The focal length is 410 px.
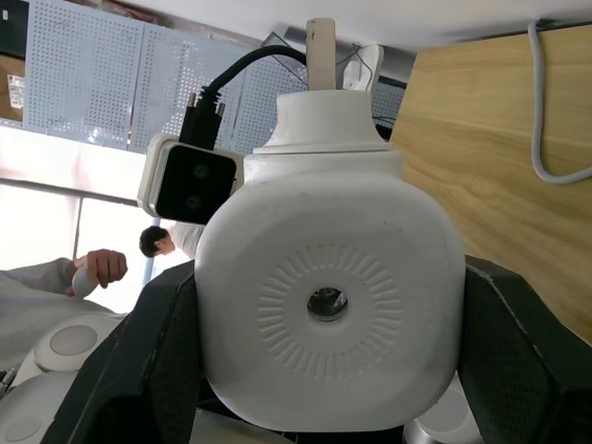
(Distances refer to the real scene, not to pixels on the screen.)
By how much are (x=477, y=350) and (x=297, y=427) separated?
0.138 feet

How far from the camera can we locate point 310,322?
0.086 meters

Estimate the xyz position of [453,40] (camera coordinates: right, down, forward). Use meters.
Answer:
(0.259, -0.298, 0.666)

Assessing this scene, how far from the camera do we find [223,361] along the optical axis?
86mm

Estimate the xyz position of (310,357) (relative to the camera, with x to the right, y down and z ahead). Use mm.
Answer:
(3, 29, 88)

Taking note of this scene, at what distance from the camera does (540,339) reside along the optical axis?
0.207 feet

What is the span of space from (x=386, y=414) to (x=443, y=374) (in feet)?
0.049

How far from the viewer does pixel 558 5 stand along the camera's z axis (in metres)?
0.390

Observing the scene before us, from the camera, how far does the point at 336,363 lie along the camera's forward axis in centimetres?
8.8

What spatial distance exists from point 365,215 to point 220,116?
177 millimetres

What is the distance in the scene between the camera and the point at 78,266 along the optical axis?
3.098 feet

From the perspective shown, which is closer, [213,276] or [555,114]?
[213,276]

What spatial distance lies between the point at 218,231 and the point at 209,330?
21 millimetres

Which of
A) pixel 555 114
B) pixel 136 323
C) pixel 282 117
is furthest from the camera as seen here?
pixel 555 114

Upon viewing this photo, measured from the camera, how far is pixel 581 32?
385 millimetres

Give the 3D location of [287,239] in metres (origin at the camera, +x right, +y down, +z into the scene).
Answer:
(-0.002, 0.003, 0.080)

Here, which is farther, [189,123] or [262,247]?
[189,123]

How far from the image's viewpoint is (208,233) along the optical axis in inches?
3.27

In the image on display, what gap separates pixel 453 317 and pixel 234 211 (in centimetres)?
5.1

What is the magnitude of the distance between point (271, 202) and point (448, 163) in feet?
1.750

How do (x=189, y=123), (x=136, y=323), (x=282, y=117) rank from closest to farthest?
(x=136, y=323) → (x=282, y=117) → (x=189, y=123)

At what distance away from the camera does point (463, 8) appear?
481 mm
